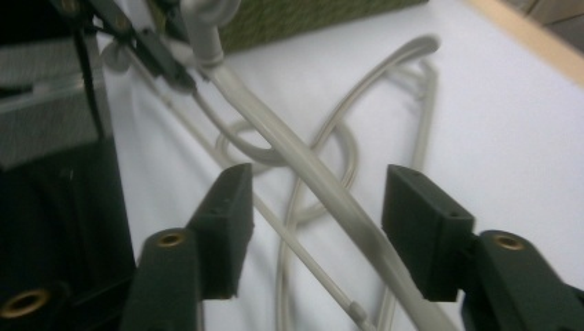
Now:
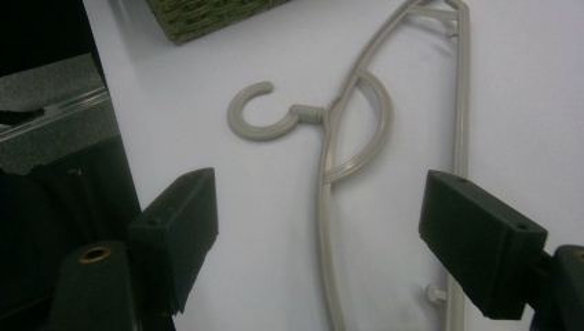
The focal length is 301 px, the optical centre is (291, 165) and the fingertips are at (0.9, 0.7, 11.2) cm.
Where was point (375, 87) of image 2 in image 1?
[346, 138]
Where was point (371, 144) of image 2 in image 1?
[339, 186]
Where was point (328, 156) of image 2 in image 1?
[298, 198]
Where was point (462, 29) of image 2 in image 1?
[429, 93]
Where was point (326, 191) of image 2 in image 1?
[292, 229]
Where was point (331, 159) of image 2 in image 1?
[300, 201]
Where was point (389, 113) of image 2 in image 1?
[356, 161]
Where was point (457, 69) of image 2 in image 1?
[419, 130]
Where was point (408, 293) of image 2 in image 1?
[345, 324]
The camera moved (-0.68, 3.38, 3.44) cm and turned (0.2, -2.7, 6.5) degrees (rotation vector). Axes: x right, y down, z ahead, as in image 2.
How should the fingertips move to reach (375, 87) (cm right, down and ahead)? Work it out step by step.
Match in image 1: (346, 138)
Lens distortion: small
With the camera's turn undone = (346, 138) rotated by (-0.2, 2.7, -6.5) degrees = (357, 132)
Disparity in y = 132 - 87 = 45 px
Pixels from centre = 132 - 165 = -33 px
Depth = (focal length · move down - pixels from centre · move ahead) / disparity = (301 · 3.38 - (-33) · 3.44) / 45 = (1017.38 - (-113.52)) / 45 = 1130.9 / 45 = 25.1 cm
Right of the camera = (x - centre x) · depth / focal length = (375 - 291) · 25.1 / 301 = 7.0 cm
Down from the camera = (y - centre y) · depth / focal length = (87 - 165) · 25.1 / 301 = -6.5 cm
From the fingertips = (right, down, depth) - fingertips = (7.0, -6.5, 25.1) - (0.9, 0.7, 11.2) = (6.1, -7.2, 13.9) cm
Would the fingertips close on that exact spot? no
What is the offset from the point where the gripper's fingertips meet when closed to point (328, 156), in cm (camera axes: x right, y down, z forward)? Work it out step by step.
Match in image 1: (298, 198)
Lens distortion: small
With the camera's turn undone = (298, 198) rotated by (-0.2, 2.7, -6.5) degrees = (316, 197)
Disparity in y = 197 - 156 = 41 px
Pixels from centre = 197 - 165 = 32 px
Depth = (focal length · move down - pixels from centre · move ahead) / disparity = (301 · 3.38 - 32 · 3.44) / 41 = (1017.38 - 110.08) / 41 = 907.3 / 41 = 22.1 cm
Right of the camera = (x - centre x) · depth / focal length = (328 - 291) · 22.1 / 301 = 2.7 cm
Down from the camera = (y - centre y) · depth / focal length = (156 - 165) · 22.1 / 301 = -0.7 cm
From the fingertips = (right, down, depth) - fingertips = (2.7, -0.7, 22.1) - (0.9, 0.7, 11.2) = (1.8, -1.4, 10.9) cm
Would the fingertips close on that exact spot? no
